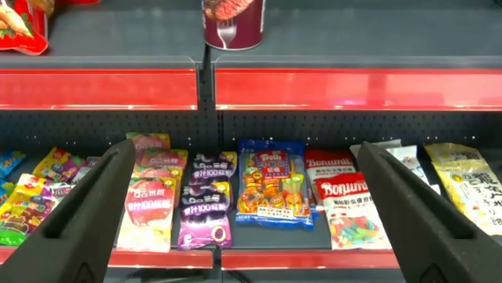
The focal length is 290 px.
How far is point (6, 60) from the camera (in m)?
0.286
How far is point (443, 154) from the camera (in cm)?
73.0
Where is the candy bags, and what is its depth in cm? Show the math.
Pixel: (271, 180)
Edges: (239, 182), (307, 184)
Span in the image = √((307 - 239)² + (184 - 182)²) = 68 px
True span ≈ 15.4 cm
Distance = focal length × true span / span in the image = 290 × 15.4 / 68 = 65.7 cm
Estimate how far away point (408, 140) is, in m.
0.759
